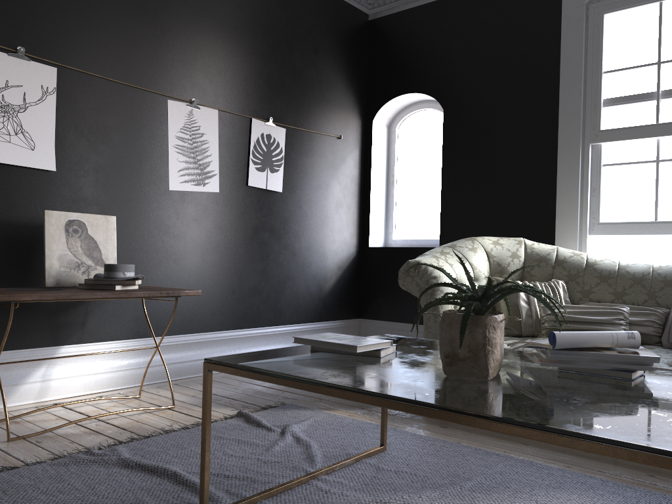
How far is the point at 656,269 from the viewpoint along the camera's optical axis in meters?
3.86

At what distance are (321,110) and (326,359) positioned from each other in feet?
13.1

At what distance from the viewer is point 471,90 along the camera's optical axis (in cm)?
536

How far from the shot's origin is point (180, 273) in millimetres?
4368

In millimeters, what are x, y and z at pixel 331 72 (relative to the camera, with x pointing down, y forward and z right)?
(-1863, 5671, -48)

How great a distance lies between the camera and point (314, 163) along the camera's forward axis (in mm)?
5506

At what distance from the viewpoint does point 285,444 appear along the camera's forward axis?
2.84 m

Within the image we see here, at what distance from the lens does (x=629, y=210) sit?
447 centimetres

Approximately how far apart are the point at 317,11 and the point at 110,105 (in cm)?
247

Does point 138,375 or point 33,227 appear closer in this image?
point 33,227

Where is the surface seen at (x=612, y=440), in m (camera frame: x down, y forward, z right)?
(0.35, 1.15, 0.55)

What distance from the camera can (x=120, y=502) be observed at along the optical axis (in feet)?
6.95

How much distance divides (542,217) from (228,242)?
2639 millimetres

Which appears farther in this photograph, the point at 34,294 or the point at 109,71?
the point at 109,71

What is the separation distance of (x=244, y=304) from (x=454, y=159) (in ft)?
7.78

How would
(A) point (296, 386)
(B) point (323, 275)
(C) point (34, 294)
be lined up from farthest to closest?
(B) point (323, 275)
(C) point (34, 294)
(A) point (296, 386)

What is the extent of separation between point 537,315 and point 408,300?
2.03 metres

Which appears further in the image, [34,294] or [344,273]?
[344,273]

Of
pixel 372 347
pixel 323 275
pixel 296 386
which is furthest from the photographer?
pixel 323 275

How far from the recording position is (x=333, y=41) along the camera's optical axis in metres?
5.68

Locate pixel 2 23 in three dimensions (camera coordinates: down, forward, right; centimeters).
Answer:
(-140, 338, -194)

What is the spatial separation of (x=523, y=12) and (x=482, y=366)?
14.2ft

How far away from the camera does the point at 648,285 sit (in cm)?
380
